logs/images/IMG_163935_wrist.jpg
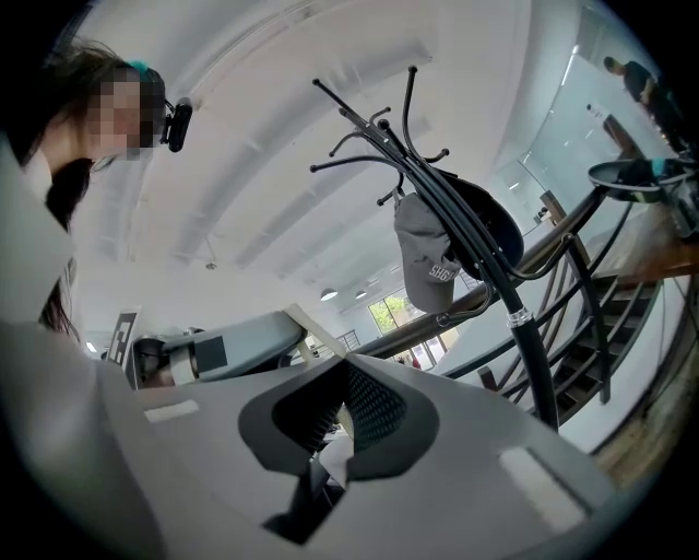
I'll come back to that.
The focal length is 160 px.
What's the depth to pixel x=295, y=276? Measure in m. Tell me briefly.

About 5.14 meters.

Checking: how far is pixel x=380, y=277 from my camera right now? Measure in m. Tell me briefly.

Roughly 6.34 meters.

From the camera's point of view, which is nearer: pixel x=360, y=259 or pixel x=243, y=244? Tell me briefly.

Going with pixel x=243, y=244.

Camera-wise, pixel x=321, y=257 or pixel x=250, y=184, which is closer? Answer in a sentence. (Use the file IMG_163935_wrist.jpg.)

Pixel x=250, y=184 is nearer the lens.

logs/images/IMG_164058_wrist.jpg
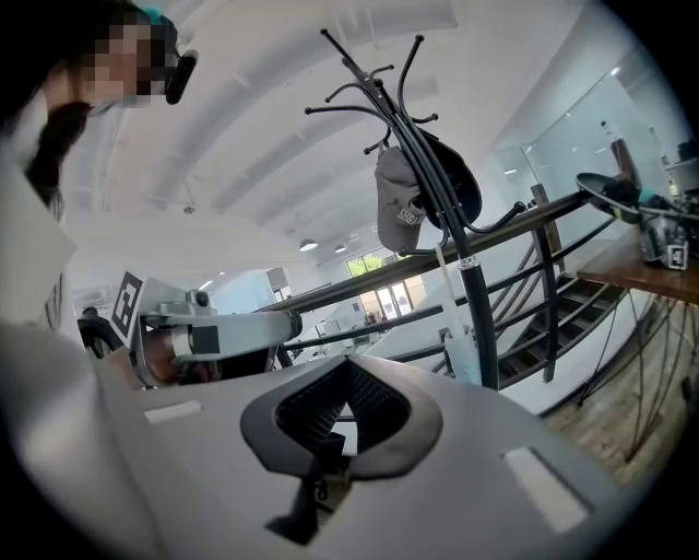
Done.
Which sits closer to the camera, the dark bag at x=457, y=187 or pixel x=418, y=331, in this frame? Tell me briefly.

The dark bag at x=457, y=187, I think.

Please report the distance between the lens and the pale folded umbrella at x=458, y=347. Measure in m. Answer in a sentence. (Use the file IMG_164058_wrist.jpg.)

The camera is 0.32 meters from the pale folded umbrella at x=458, y=347.

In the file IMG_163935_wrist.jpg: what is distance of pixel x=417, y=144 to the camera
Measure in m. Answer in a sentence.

Its depth is about 2.80 meters.

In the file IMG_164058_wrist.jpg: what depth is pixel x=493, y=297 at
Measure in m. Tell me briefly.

Around 1.79 meters.

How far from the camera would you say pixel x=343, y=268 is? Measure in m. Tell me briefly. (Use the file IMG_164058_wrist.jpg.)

Looks like 6.45 meters.

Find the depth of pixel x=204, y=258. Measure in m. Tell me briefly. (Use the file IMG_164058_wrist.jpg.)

About 3.38 meters from the camera.

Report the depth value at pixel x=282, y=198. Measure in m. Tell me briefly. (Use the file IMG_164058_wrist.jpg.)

Roughly 3.88 meters.

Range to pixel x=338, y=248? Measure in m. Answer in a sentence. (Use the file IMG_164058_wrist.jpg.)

Pixel x=338, y=248 sits about 6.13 meters away.

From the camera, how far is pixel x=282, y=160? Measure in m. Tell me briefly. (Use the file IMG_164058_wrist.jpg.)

2.81 meters or so.

